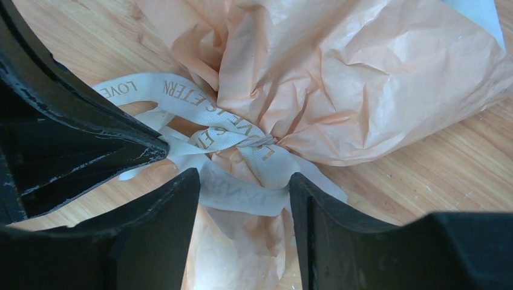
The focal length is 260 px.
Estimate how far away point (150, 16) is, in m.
0.15
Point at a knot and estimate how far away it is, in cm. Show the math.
Location: (253, 141)
Endpoints: (236, 145), (273, 138)
Span in pixels = sqrt((273 - 236)^2 + (145 - 138)^2) = 38 px
Physical span ≈ 2.3 cm
Distance from the camera = focal length * physical span / span in pixels = 260 * 2.3 / 38 = 15.7 cm
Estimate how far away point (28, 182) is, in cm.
11.0
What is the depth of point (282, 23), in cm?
13.1
